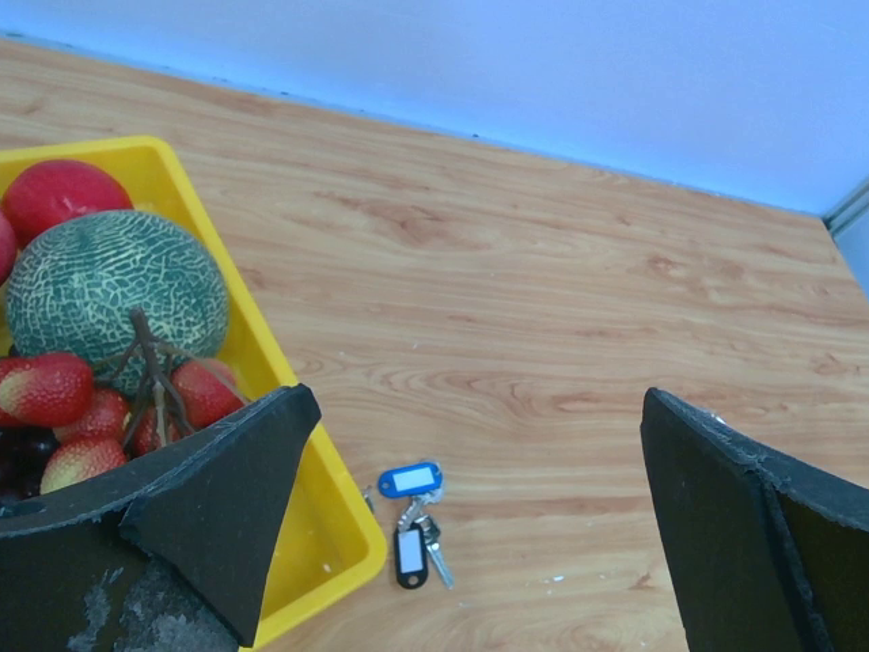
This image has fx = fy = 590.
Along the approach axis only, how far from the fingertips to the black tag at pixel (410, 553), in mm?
53 mm

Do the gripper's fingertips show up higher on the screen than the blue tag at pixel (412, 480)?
yes

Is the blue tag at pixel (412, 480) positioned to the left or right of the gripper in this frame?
left

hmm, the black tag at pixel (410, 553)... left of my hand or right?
left

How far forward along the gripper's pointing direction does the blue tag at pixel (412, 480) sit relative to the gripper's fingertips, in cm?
10.7 cm

